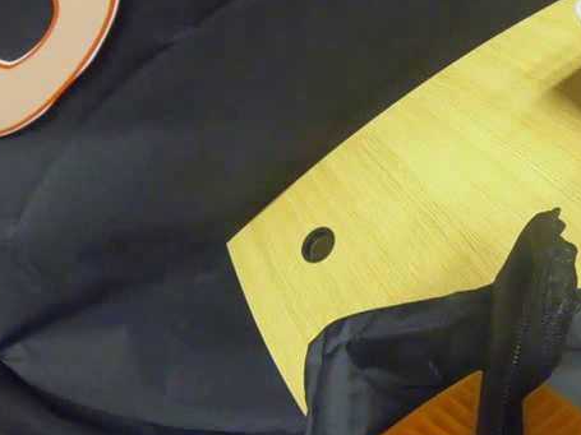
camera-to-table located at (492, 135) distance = 509 millimetres.
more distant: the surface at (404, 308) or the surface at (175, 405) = The surface at (175, 405).
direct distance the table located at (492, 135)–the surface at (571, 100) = 136 millimetres.
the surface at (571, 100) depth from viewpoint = 455 millimetres.
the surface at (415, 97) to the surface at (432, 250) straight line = 321 millimetres.
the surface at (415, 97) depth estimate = 638 millimetres.
